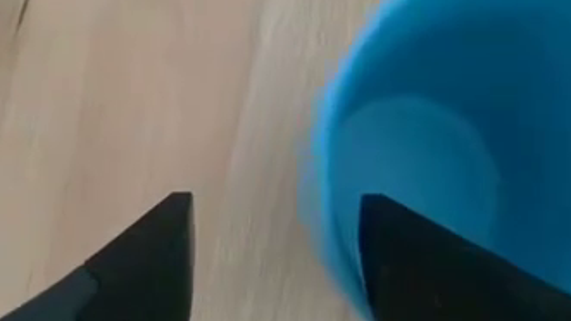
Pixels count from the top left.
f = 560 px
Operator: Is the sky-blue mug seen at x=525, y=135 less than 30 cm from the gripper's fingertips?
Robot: yes
